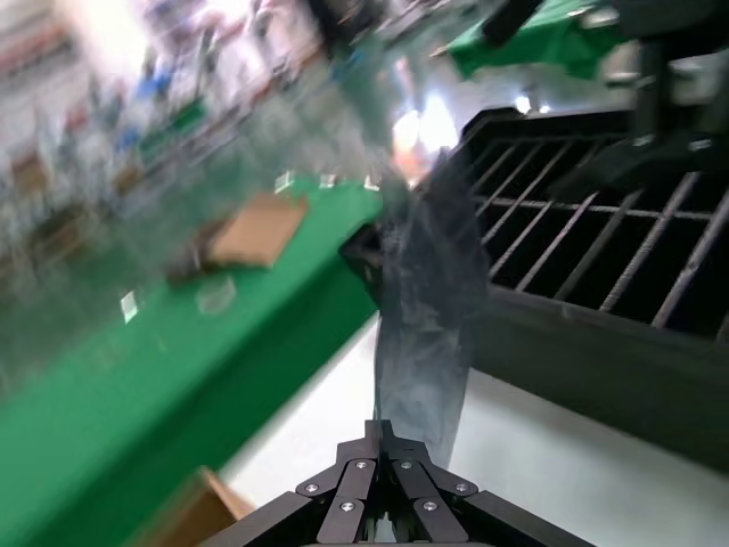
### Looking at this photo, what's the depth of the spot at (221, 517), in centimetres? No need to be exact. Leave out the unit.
37

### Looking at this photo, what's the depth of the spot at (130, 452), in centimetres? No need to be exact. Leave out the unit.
77

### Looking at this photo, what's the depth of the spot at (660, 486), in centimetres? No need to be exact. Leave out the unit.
36

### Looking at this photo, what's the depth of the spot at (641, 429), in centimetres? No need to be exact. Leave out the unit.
38

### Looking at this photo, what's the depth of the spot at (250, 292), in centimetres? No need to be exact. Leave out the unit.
99

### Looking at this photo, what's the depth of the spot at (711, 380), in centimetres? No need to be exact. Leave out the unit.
28

